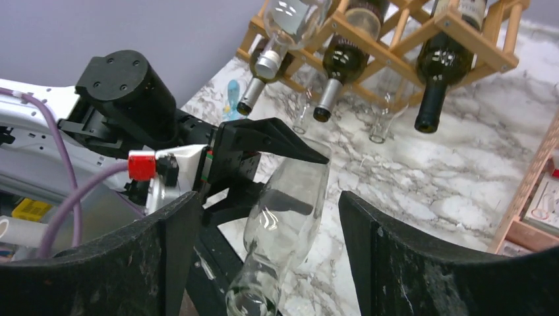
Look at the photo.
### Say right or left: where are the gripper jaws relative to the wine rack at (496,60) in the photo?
Left

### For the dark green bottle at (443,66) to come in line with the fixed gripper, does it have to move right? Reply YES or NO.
NO

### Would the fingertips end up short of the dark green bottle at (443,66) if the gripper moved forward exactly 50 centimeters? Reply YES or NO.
NO

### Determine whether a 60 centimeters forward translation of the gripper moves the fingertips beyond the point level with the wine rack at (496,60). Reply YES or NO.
YES

